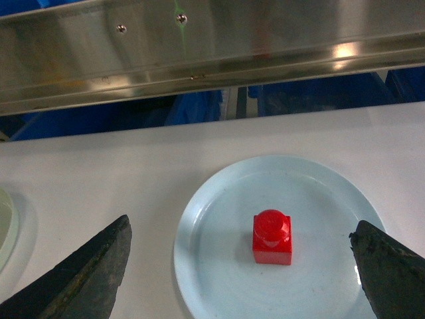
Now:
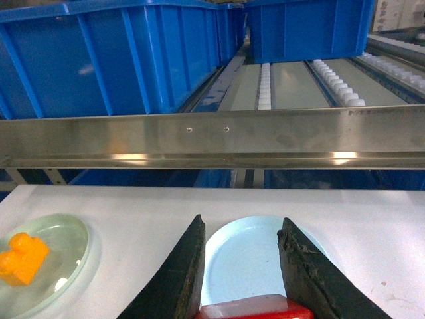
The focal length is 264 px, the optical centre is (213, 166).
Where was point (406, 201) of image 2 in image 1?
out of view
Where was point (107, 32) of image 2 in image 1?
out of view
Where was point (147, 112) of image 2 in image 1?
[42, 4]
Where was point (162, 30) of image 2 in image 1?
out of view
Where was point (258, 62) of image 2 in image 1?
out of view
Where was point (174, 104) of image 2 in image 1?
out of view
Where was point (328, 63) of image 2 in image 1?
out of view
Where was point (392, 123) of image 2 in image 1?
out of view
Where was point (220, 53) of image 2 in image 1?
out of view
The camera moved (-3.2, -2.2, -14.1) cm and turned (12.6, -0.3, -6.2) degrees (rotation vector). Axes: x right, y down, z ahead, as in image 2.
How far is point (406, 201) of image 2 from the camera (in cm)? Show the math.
In image 1: out of view, so can't triangulate
Depth ≈ 43.4 cm
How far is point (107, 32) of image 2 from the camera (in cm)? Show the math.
In image 1: out of view, so can't triangulate
Depth ≈ 35.0 cm
